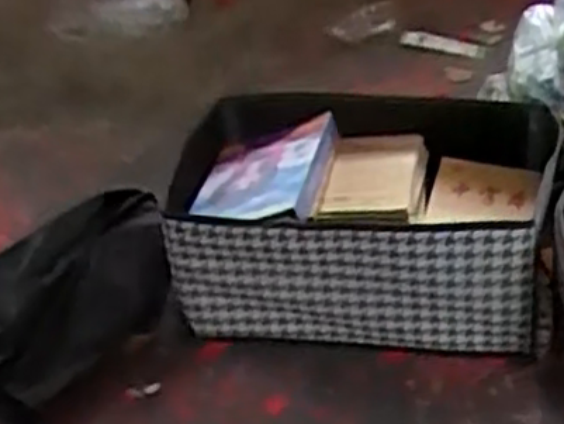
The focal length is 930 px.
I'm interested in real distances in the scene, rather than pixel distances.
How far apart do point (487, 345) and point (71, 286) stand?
511mm

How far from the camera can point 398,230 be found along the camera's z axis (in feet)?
3.212

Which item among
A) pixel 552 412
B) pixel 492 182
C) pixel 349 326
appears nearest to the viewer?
pixel 552 412

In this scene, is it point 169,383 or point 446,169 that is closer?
point 169,383

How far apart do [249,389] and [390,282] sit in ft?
0.643

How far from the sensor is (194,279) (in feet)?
3.496

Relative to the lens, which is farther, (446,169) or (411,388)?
(446,169)

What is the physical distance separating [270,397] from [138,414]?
0.147m

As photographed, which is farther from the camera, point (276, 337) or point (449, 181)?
point (449, 181)

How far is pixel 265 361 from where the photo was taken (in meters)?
1.087

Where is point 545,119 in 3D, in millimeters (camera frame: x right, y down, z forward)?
(364, -129, 1273)

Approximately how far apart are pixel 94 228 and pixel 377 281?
1.236 feet

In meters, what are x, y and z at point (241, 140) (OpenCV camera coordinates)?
(-0.055, -0.097, 1.269)

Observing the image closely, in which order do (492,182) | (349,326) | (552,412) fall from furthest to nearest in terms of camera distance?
(492,182) → (349,326) → (552,412)

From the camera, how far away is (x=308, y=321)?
1075 mm

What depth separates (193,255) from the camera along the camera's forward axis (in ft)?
3.416

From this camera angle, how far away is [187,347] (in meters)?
1.090

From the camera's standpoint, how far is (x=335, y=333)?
108.4 cm

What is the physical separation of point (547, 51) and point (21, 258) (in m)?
0.869

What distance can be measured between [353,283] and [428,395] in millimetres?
149

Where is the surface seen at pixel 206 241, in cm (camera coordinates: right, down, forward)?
(-8.2, 3.2, 101.7)

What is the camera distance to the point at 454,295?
1036 millimetres

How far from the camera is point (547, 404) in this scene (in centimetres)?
98.5
